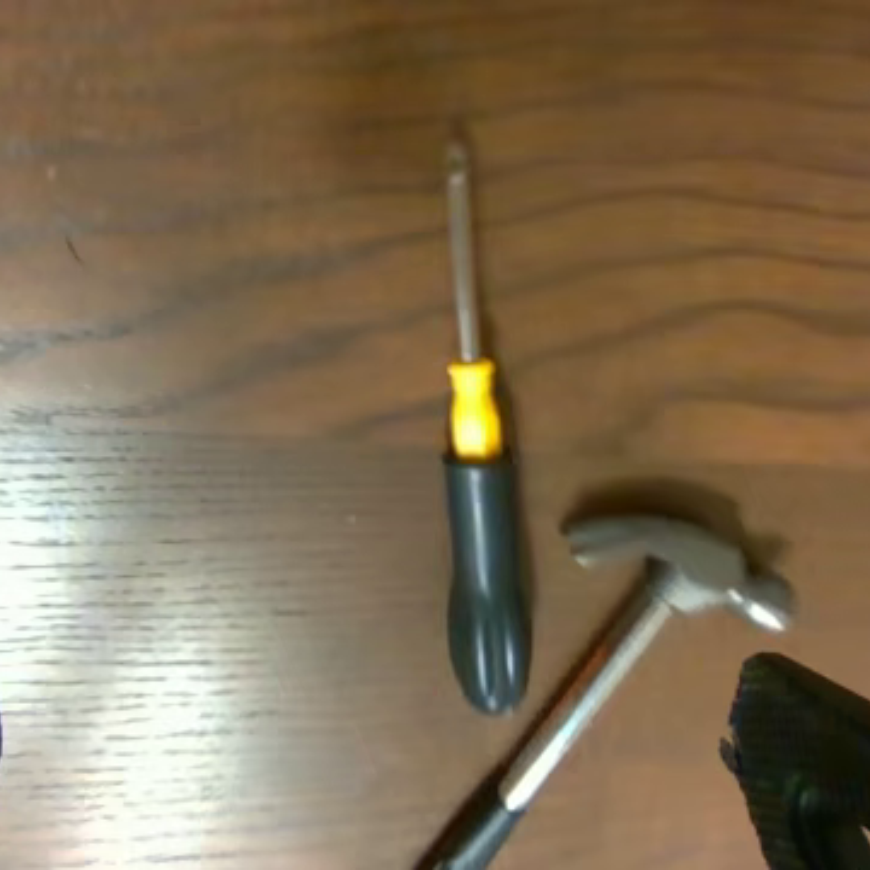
When the hammer at column 697, row 581 is dragged toward the photo's centre, which side of it trails, right or left?
right
If the hammer at column 697, row 581 is tapped gently on its left side as the camera sees it, so it shifts a bit, are the screwdriver at column 486, row 602 and the hammer at column 697, row 581 further apart or closer together afterwards?
further apart
